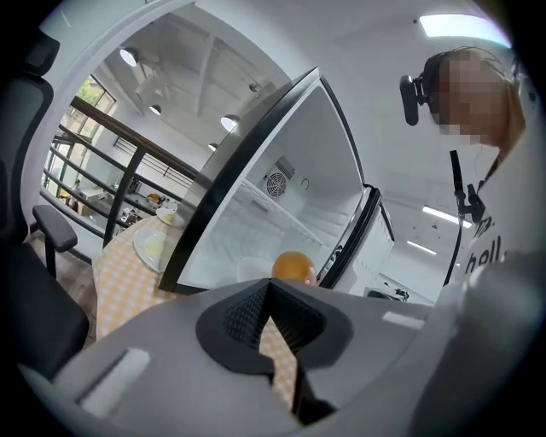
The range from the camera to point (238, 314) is 65 mm.
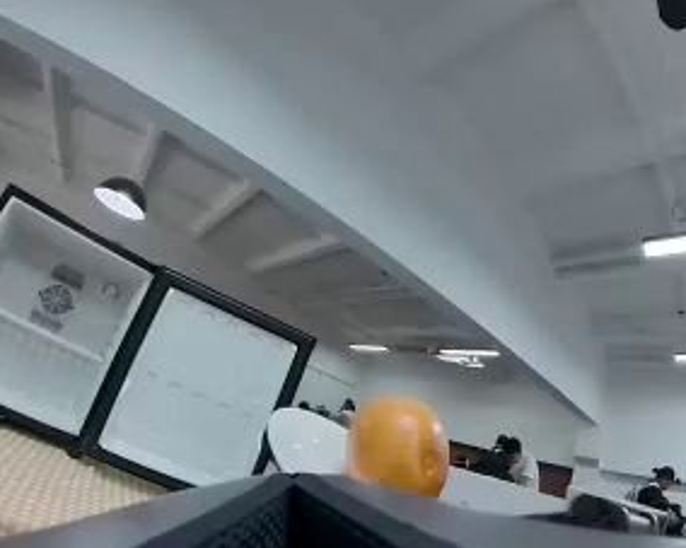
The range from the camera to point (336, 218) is 2150 mm.
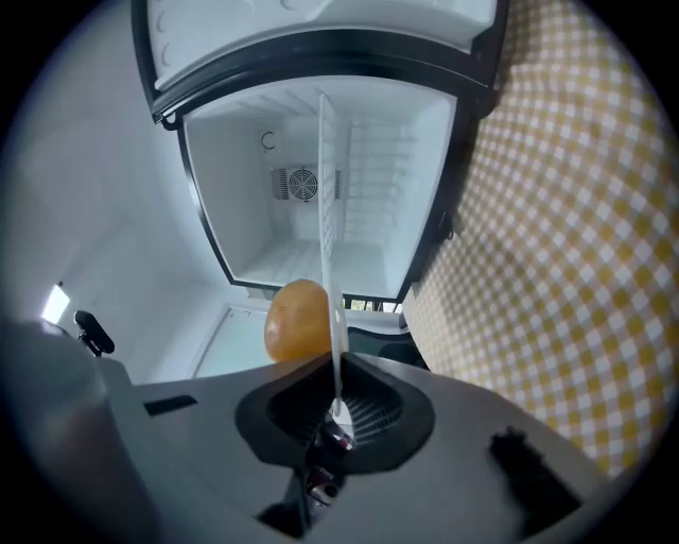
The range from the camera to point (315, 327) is 117 mm.
